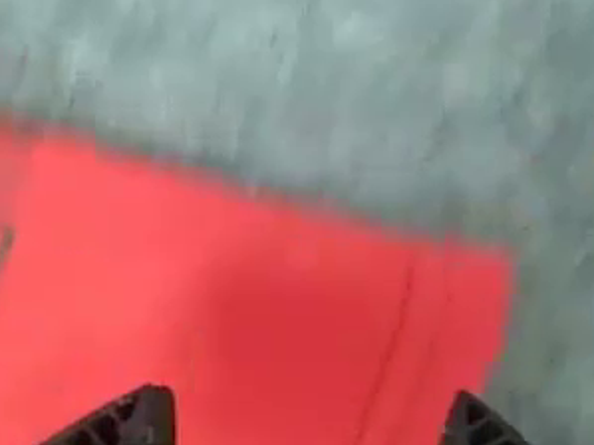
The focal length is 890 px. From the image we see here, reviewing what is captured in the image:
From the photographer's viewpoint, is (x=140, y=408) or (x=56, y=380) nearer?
(x=140, y=408)

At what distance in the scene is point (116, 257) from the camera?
6.00 inches

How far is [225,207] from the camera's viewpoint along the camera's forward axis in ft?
0.513

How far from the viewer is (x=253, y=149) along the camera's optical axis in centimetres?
15.8

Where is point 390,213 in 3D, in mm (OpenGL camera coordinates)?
(17, 2, -163)

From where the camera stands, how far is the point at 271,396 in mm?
157

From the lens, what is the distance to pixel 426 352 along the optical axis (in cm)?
16.2

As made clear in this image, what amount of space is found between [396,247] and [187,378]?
0.145 ft

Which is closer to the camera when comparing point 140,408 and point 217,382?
point 140,408

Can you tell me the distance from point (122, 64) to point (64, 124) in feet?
0.047

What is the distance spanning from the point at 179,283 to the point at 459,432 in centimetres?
5.8

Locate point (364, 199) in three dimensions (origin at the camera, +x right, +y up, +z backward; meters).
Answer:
(0.012, 0.004, -0.162)

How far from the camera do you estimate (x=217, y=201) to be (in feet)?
0.512

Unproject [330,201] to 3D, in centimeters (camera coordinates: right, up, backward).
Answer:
(0.6, 0.4, -16.1)

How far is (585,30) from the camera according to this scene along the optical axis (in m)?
0.171

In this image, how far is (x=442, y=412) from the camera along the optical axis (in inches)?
6.38

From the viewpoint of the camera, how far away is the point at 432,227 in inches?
6.47

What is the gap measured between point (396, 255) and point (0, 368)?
0.072 meters

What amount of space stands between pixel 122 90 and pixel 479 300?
0.244 feet

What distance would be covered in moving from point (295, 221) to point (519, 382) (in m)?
0.051
